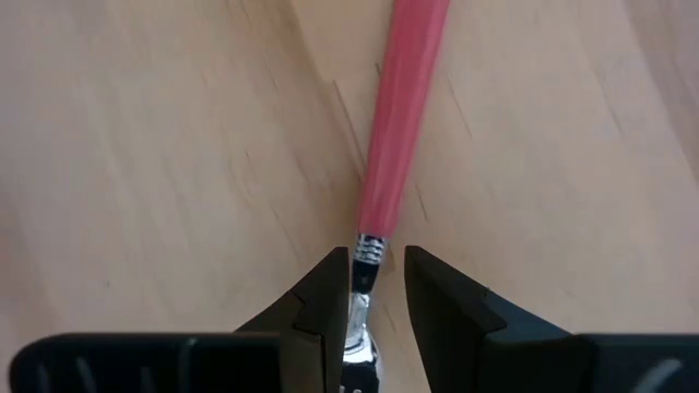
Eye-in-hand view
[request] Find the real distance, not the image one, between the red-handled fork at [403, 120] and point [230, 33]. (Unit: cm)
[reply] 7.1 cm
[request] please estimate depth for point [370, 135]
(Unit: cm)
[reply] 12.4 cm
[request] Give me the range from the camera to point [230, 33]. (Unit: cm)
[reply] 12.9 cm
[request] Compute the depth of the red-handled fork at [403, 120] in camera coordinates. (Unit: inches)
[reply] 4.6 in
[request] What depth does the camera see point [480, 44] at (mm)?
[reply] 126 mm
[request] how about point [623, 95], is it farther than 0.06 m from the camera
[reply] yes
